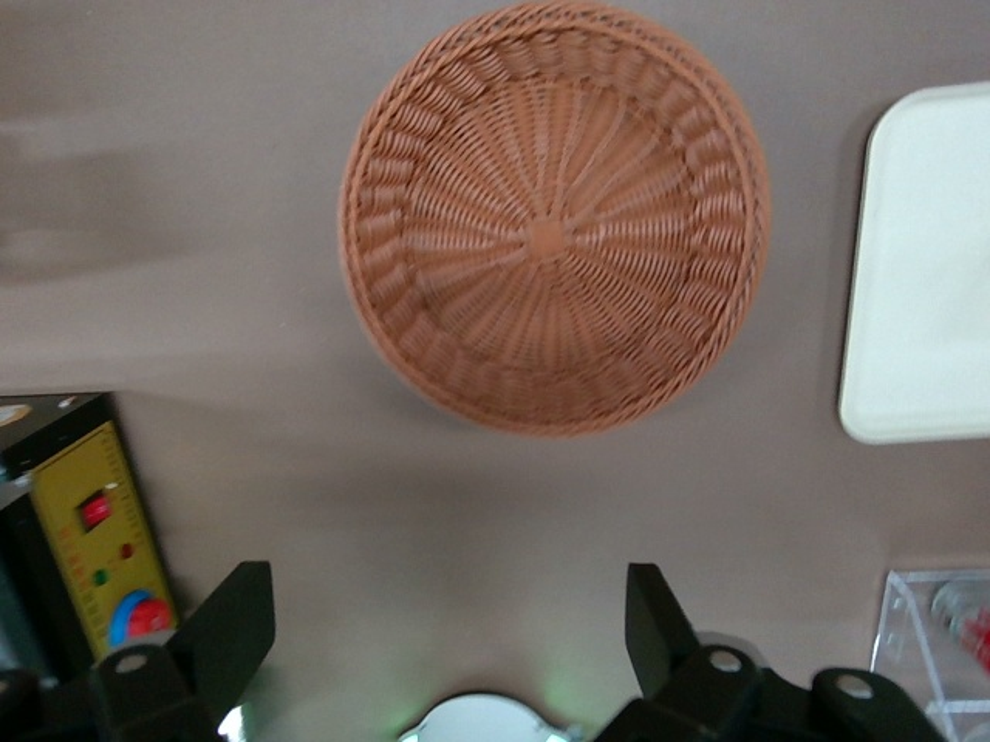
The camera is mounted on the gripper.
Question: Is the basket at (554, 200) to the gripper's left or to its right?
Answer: For alignment with the basket at (554, 200), the direction of travel is right.

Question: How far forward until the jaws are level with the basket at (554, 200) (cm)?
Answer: The approach-axis offset between the TCP and the basket at (554, 200) is 30.1 cm.

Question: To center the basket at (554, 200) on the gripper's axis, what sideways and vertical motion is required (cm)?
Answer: Aligning the claw with the basket at (554, 200) in the end effector's frame takes 5.4 cm right and 13.5 cm up.

